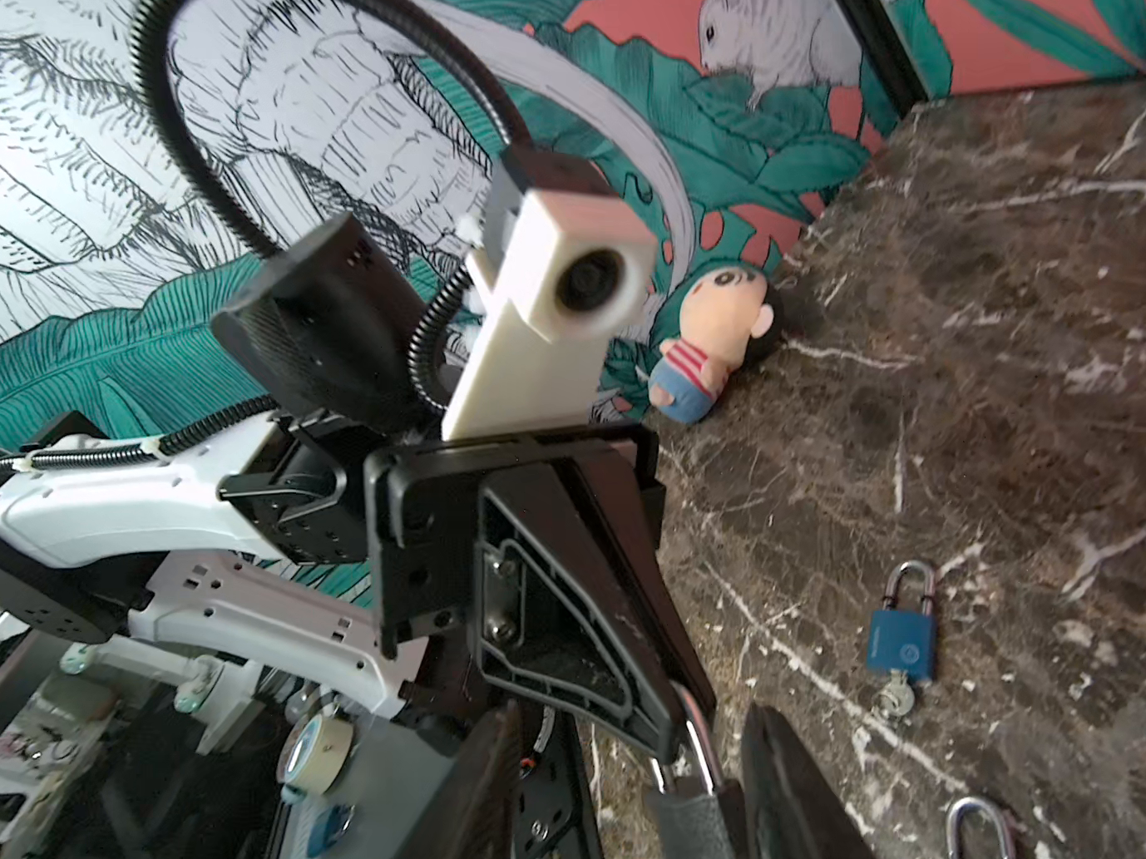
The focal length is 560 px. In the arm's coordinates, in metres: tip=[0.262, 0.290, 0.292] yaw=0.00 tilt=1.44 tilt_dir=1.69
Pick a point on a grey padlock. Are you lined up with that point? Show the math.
Grey padlock: pixel (689, 841)
Spot straight below the gripper: below the image
Offset right in the image: about 0.021 m
Offset up in the image: about -0.022 m, ignoring height (the point only appears above the landing spot because of the viewpoint)
Image right, in the arm's axes = (cos(yaw), sin(yaw)) = (cos(0.00), sin(0.00)) = (1.000, 0.000)
Image up, in the arm's axes = (-sin(yaw), cos(yaw)) = (0.000, 1.000)
Move = offset right * image right + offset up * image up = 0.021 * (1.000, 0.000) + (-0.022) * (0.000, 1.000) = (0.021, -0.022) m
New position = tip + move = (0.262, 0.290) + (0.021, -0.022) = (0.283, 0.268) m
Length of the move = sqrt(0.021^2 + (-0.022)^2) = 0.030 m
Lined up (within 0.02 m)? 0.030 >= 0.02, so no
